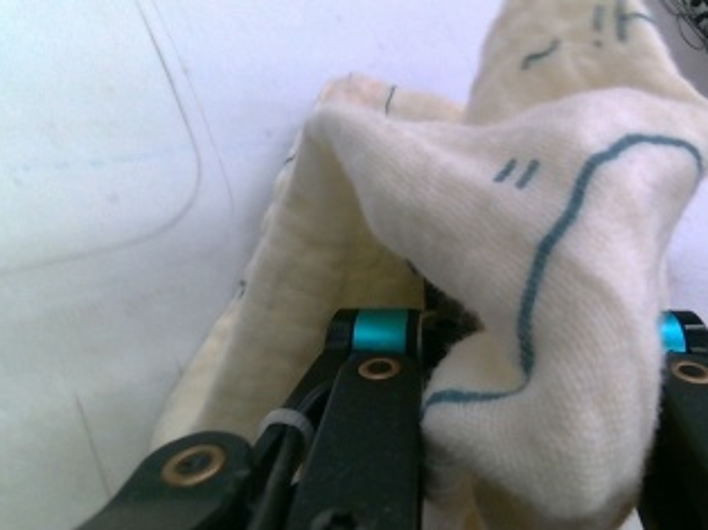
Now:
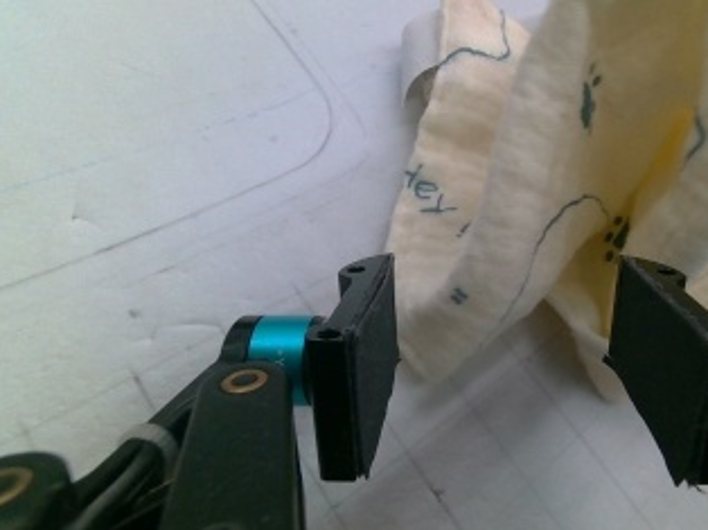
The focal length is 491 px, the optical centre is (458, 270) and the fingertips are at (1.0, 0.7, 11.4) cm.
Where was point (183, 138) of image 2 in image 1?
out of view
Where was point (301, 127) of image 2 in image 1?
[155, 190]
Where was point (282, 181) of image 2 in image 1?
[107, 256]
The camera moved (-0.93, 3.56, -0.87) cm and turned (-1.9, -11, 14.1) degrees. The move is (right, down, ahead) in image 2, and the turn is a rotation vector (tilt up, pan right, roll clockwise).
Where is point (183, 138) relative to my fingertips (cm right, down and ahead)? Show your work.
Match in image 1: out of view, so can't triangulate
Estimated depth ≈ 13.6 cm
Right of the camera = (x − centre x) × depth ÷ focal length = (183 − 458) × 13.6 ÷ 491 = -7.6 cm
Down from the camera = (y − centre y) × depth ÷ focal length = (138 − 270) × 13.6 ÷ 491 = -3.7 cm
Offset = (right, down, depth) − fingertips = (-7.6, -3.7, 13.6) − (1.0, 0.7, 11.4) = (-8.6, -4.4, 2.2) cm
If I closed now, would that point be between the fingertips? no
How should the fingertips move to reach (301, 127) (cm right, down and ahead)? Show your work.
Match in image 1: (155, 190)
Lens distortion: small
Without the rotation = (155, 190) rotated by (1.9, 11, -14.1) degrees = (260, 240)
Parallax in y = 240 − 127 = 113 px
Pixels from centre = 240 − 270 = -30 px
Depth = (focal length × move down − pixels from centre × move ahead) ÷ parallax = (491 × 3.56 − (-30) × (-0.87)) ÷ 113 = (1747.96 − 26.1) ÷ 113 = 1721.86 ÷ 113 = 15.2 cm
Right of the camera = (x − centre x) × depth ÷ focal length = (301 − 458) × 15.2 ÷ 491 = -4.9 cm
Down from the camera = (y − centre y) × depth ÷ focal length = (127 − 270) × 15.2 ÷ 491 = -4.4 cm
Offset = (right, down, depth) − fingertips = (-4.9, -4.4, 15.2) − (1.0, 0.7, 11.4) = (-5.9, -5.1, 3.8) cm
If I closed now, would that point be between the fingertips? no
